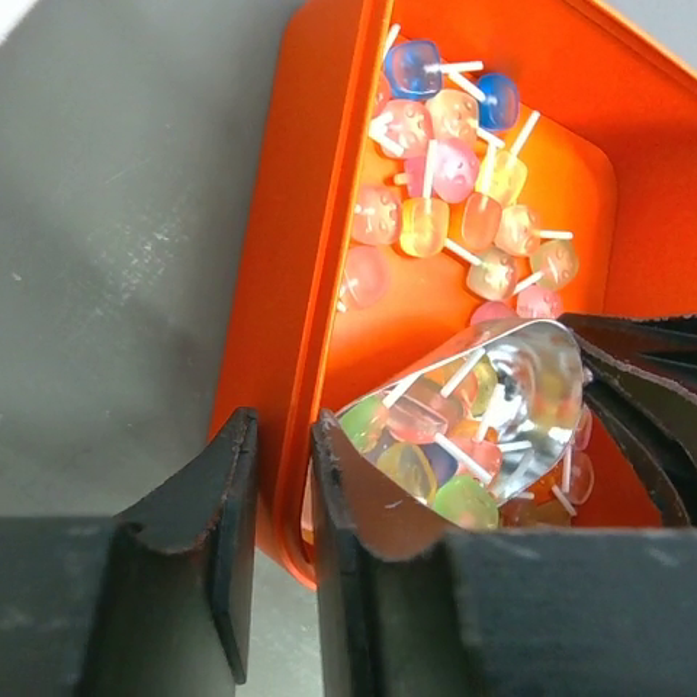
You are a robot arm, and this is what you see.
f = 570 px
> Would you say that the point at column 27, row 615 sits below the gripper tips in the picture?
yes
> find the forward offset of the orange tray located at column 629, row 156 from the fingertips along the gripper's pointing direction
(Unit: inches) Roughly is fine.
6
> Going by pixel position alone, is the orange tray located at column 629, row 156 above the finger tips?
yes
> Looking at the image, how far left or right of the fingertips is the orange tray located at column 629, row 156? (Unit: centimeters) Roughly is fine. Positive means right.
+16
